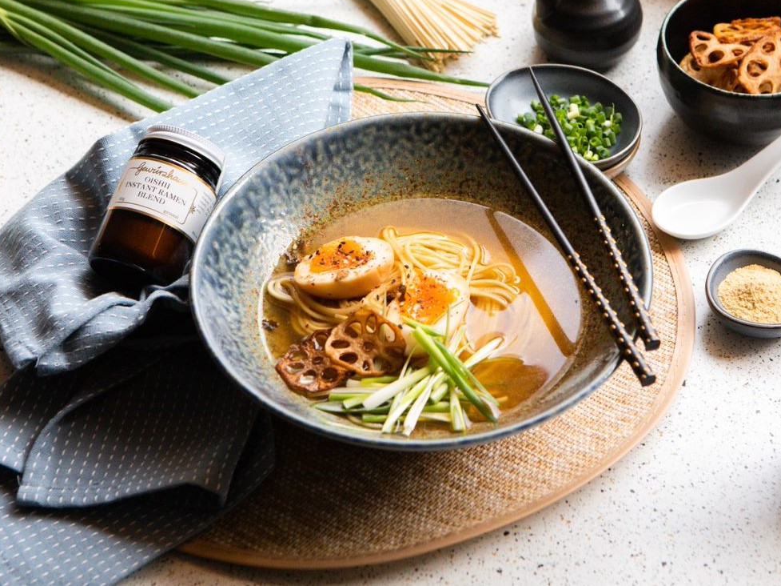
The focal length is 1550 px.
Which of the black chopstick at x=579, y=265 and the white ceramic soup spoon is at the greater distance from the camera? the white ceramic soup spoon
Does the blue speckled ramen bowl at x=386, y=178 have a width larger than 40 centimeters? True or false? false
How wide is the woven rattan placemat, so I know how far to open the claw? roughly 27 centimeters
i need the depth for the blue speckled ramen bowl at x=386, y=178 roughly 83 centimeters
